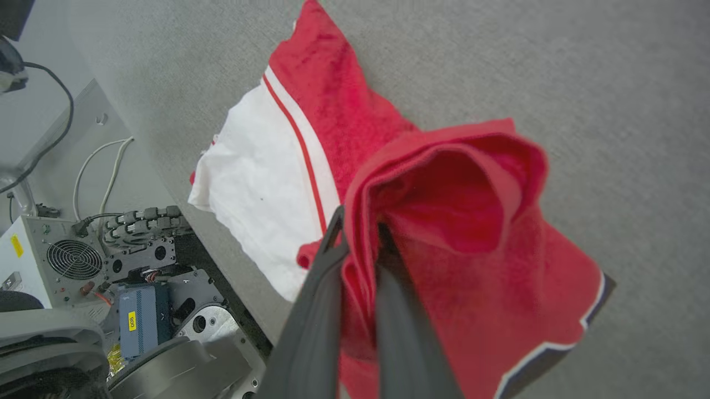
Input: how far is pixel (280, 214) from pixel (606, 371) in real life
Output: Estimated: 0.21 meters.
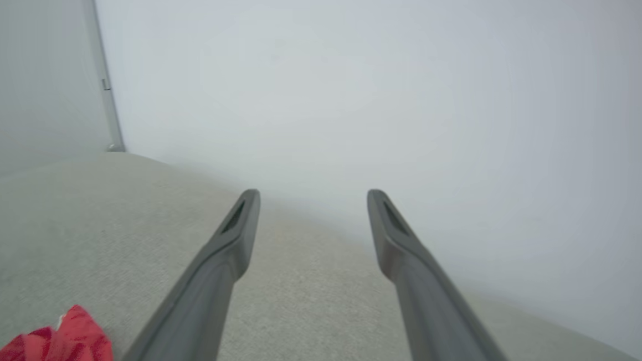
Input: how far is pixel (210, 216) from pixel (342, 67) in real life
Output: Estimated: 0.36 meters.
